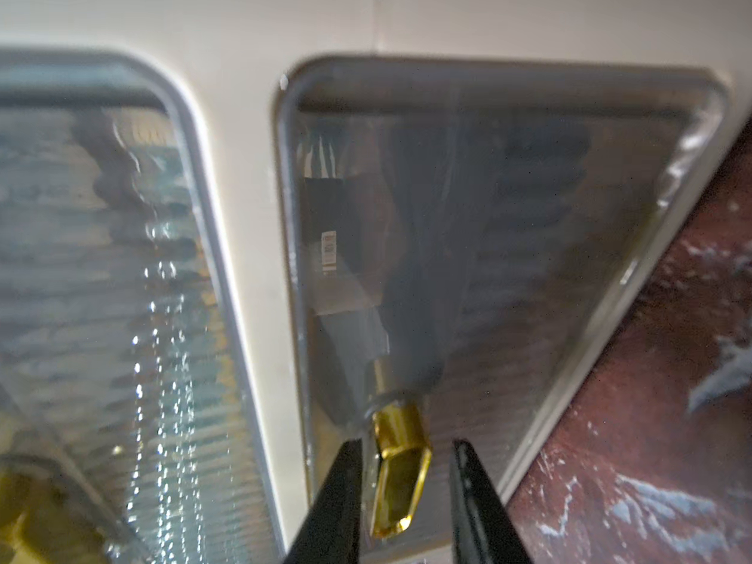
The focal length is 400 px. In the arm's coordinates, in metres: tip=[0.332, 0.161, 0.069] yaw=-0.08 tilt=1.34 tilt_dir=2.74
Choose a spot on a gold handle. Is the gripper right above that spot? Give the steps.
Gold handle: at (398, 475)
Going straight down, the gripper lands at: (404, 460)
Gap right in the picture ≈ 0.002 m
Gap up in the picture ≈ -0.002 m
Picture right, in the arm's axes = (cos(yaw), sin(yaw)) = (cos(-0.08), sin(-0.08)) = (0.997, -0.080)
Picture up, in the arm's axes = (-sin(yaw), cos(yaw)) = (0.080, 0.997)
Move = gap right · picture right + gap up · picture up = 0.002 · (0.997, -0.080) + (-0.002) · (0.080, 0.997) = (0.002, -0.002) m
Target = tip + move = (0.332, 0.161) + (0.002, -0.002) = (0.334, 0.159) m
Length of the move = √(0.002² + (-0.002)²) = 0.003 m
Lined up (within 0.02 m)? 0.003 < 0.02, so yes
